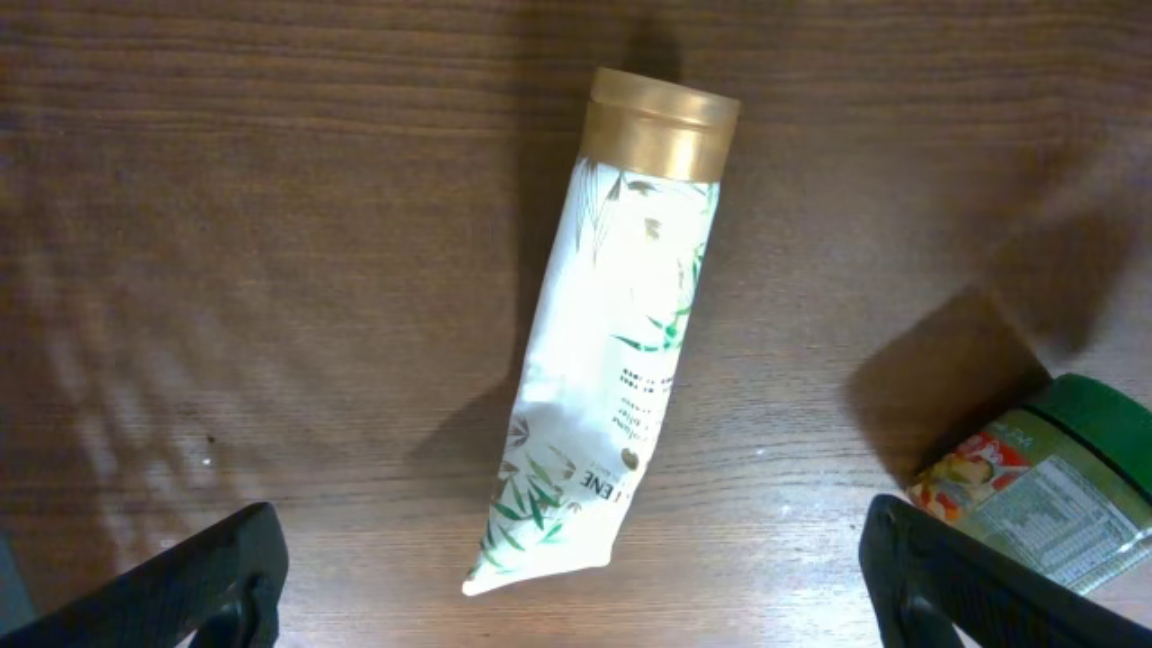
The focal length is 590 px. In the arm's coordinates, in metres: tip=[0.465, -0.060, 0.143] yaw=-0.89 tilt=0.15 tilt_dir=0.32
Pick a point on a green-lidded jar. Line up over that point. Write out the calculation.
Green-lidded jar: at (1037, 486)
Where the gripper would land: (557, 310)
Error right in the picture ≈ 0.181 m
Error up in the picture ≈ -0.064 m
Picture right, in the arm's axes = (cos(yaw), sin(yaw)) = (cos(-0.89), sin(-0.89)) = (0.629, -0.777)
Picture up, in the arm's axes = (-sin(yaw), cos(yaw)) = (0.777, 0.629)
Move = error right × picture right + error up × picture up = 0.181 × (0.629, -0.777) + (-0.064) × (0.777, 0.629) = (0.064, -0.181) m
Goal = tip + move = (0.465, -0.060) + (0.064, -0.181) = (0.529, -0.241) m
Distance to move = √(0.064² + (-0.181)²) = 0.192 m
Lined up to begin with (within 0.02 m)? 0.192 ≥ 0.02, so no
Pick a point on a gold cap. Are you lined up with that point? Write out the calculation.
Gold cap: at (657, 125)
Where the gripper would land: (557, 310)
Error right in the picture ≈ 0.028 m
Error up in the picture ≈ 0.063 m
Picture right, in the arm's axes = (cos(yaw), sin(yaw)) = (cos(-0.89), sin(-0.89)) = (0.629, -0.777)
Picture up, in the arm's axes = (-sin(yaw), cos(yaw)) = (0.777, 0.629)
Move = error right × picture right + error up × picture up = 0.028 × (0.629, -0.777) + 0.063 × (0.777, 0.629) = (0.067, 0.018) m
Goal = tip + move = (0.465, -0.060) + (0.067, 0.018) = (0.532, -0.042) m
Distance to move = √(0.067² + 0.018²) = 0.069 m
Lined up (within 0.02 m)? 0.069 ≥ 0.02, so no
